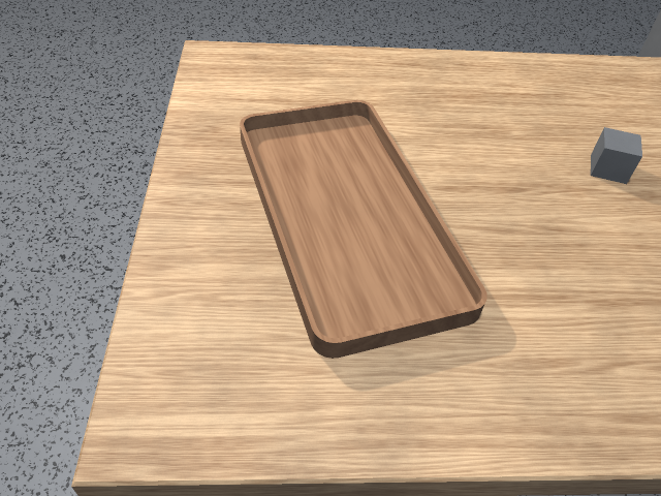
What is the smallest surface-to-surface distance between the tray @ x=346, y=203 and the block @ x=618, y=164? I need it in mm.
176 mm
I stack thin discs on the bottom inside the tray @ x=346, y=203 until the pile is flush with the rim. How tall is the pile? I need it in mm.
16 mm
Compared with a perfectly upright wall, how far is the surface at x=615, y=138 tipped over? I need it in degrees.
90°
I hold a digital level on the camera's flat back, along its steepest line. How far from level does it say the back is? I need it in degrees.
42°
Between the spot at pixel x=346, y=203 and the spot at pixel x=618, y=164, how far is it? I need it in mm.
257 mm
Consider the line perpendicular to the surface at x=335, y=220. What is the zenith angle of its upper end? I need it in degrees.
0°
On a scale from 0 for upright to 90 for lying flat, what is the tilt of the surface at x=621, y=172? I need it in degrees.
0°
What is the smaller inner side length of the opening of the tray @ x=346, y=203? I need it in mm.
126 mm
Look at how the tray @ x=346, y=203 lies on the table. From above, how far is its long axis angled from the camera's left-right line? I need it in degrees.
72°
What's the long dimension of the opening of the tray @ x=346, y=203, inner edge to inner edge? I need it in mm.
259 mm
